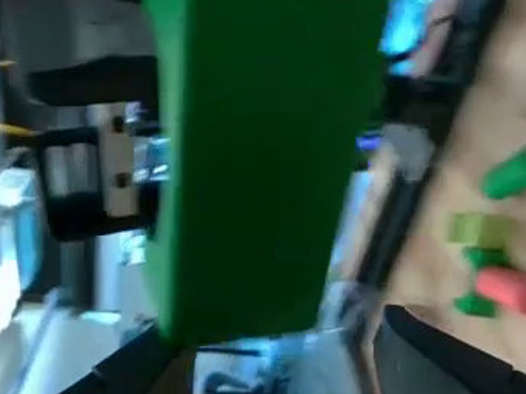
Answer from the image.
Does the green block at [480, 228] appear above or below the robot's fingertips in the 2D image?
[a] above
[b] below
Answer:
[a] above
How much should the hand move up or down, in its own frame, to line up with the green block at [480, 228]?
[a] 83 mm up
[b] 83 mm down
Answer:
[b] 83 mm down
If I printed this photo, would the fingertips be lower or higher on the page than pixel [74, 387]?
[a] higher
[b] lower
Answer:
[a] higher
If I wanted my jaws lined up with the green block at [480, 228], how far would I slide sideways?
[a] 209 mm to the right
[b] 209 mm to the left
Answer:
[a] 209 mm to the right
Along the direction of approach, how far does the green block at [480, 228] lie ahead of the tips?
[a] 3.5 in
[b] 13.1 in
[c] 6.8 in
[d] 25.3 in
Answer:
[b] 13.1 in
